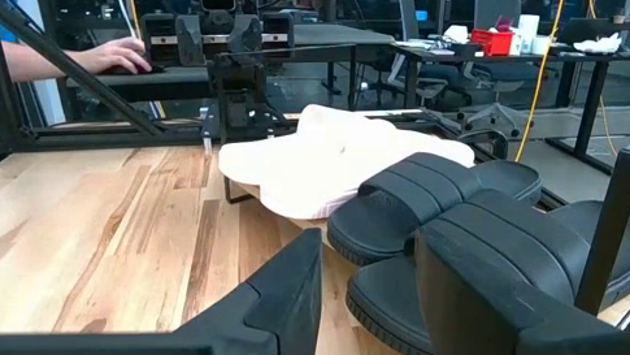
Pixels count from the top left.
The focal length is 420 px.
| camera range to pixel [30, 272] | 40.1 cm |
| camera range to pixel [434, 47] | 251.5 cm |
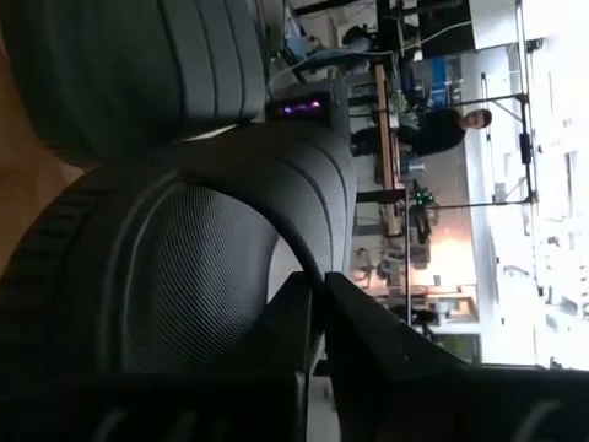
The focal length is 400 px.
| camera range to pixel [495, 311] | 379.7 cm |
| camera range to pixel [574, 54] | 345.9 cm |
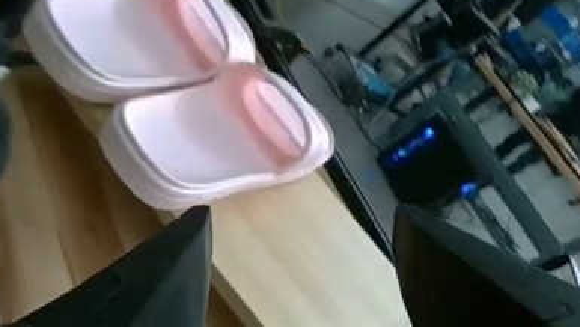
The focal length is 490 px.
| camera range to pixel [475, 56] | 319.1 cm |
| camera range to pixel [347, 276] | 41.5 cm |
